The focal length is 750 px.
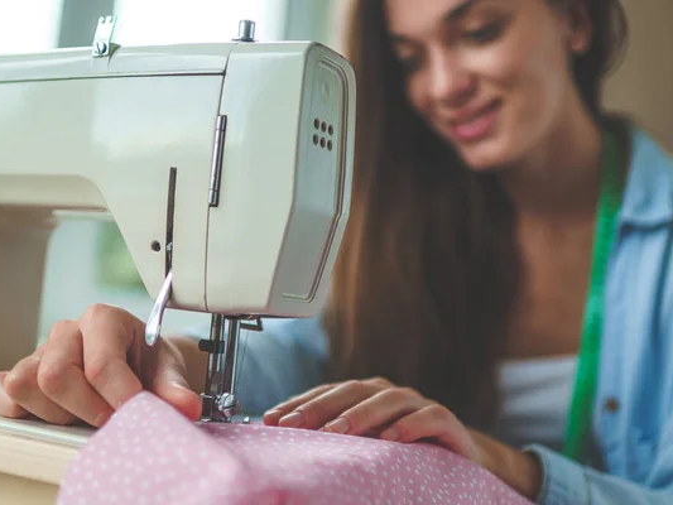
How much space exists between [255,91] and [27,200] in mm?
266

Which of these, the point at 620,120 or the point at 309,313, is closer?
the point at 309,313

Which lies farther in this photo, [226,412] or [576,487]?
[576,487]

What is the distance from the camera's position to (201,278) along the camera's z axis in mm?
603

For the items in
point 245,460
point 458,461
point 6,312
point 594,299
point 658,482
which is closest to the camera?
point 245,460

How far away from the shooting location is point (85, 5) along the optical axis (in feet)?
4.66

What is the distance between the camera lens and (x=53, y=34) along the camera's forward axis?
1.39m

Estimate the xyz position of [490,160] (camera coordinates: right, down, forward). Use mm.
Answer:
(278, -165, 1352)

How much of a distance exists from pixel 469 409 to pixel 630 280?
356 millimetres

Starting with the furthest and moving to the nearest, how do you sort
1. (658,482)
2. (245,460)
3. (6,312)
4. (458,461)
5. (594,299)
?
(594,299) → (658,482) → (6,312) → (458,461) → (245,460)

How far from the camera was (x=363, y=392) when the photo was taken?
2.16 ft

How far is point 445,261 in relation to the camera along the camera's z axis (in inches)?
55.2

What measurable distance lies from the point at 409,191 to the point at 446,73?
0.24m

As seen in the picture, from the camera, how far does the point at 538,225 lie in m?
1.35

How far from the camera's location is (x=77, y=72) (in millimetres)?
670

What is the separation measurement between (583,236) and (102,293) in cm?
87

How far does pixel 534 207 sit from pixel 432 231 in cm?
19

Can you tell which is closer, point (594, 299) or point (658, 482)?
point (658, 482)

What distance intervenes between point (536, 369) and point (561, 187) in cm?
32

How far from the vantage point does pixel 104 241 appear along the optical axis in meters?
1.39

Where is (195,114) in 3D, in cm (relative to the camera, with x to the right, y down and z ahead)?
(-12, -11, 61)

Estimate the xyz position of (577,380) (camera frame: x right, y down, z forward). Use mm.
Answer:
(391, 208, 1219)

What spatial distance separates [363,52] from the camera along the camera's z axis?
4.53ft
